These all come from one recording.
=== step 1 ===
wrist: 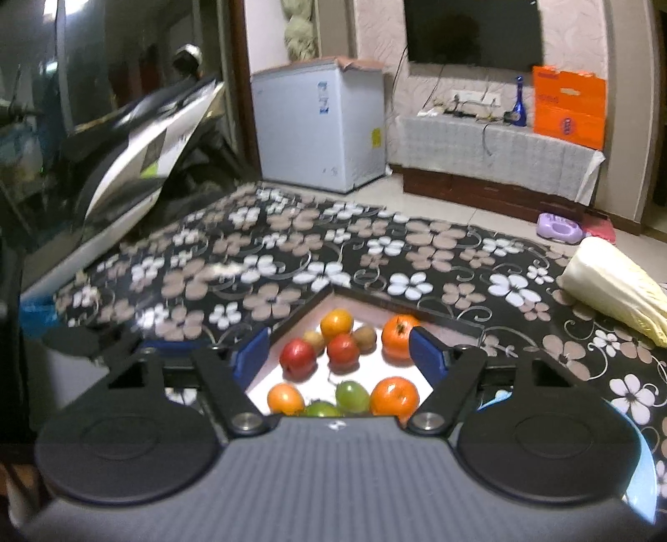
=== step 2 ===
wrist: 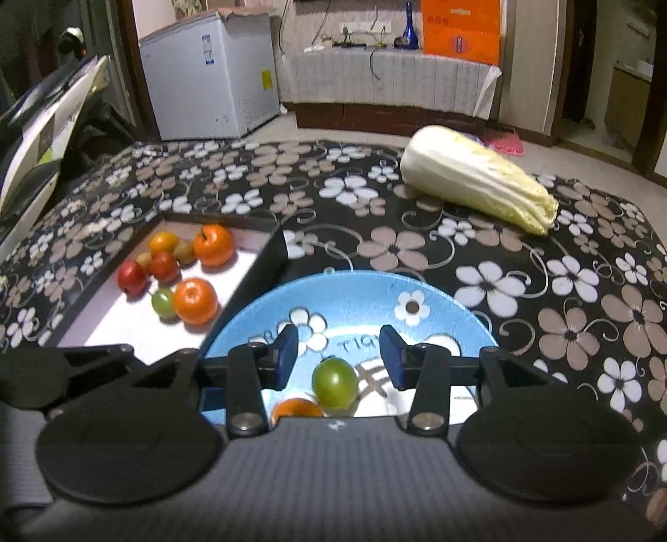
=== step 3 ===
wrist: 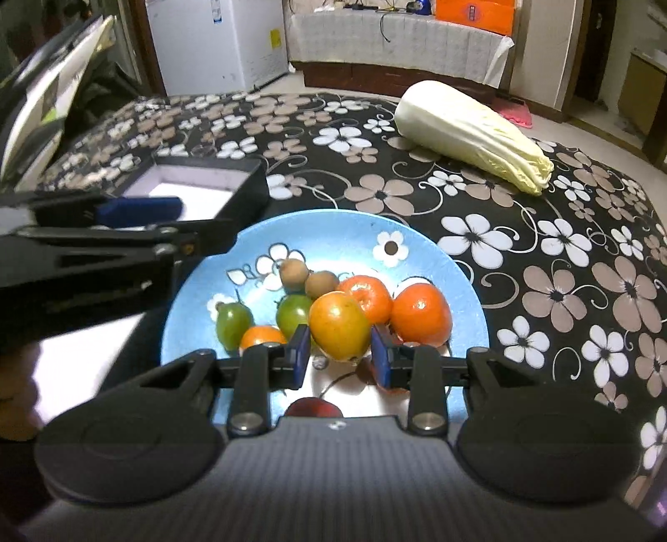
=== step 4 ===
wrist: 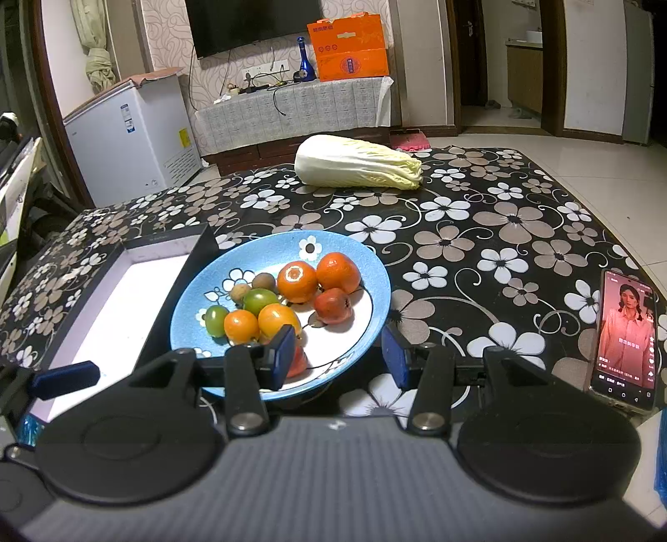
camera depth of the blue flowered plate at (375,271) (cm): 28.3
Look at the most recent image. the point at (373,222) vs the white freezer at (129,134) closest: point at (373,222)
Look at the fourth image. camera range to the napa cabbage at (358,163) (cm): 45.7
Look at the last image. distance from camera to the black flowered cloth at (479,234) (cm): 35.5
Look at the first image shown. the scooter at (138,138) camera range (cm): 90.4
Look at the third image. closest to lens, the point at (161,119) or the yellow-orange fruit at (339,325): yellow-orange fruit at (339,325)
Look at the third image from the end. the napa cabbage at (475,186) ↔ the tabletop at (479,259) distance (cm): 8.8
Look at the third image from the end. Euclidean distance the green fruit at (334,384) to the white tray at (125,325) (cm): 22.5
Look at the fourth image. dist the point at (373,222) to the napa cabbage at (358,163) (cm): 10.8
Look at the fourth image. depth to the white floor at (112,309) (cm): 33.3
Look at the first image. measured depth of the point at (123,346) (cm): 16.7
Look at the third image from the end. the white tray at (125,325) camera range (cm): 25.3
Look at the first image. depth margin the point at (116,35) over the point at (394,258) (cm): 88.4
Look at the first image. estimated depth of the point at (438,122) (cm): 159.2
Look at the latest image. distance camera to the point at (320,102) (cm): 165.3
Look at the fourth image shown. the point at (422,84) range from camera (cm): 188.1
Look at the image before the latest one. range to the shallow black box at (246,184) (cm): 25.5
